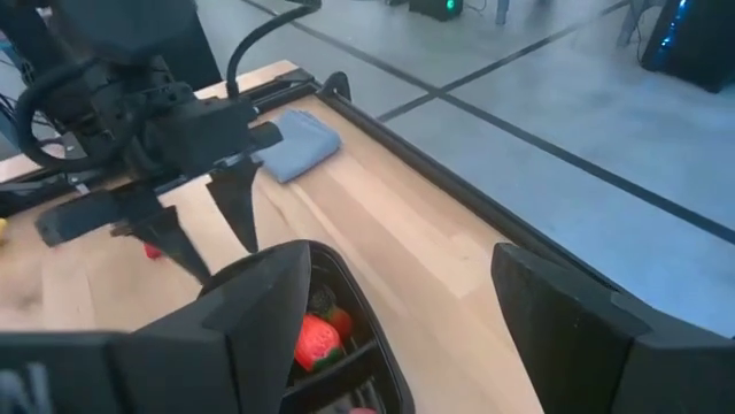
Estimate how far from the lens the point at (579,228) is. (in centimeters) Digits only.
149.9
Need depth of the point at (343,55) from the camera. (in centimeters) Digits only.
319.4
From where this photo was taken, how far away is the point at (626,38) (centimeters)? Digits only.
275.9
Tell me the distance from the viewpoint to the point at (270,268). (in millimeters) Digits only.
88
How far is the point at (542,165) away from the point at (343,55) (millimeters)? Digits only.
2050
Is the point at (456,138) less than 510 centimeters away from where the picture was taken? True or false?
true
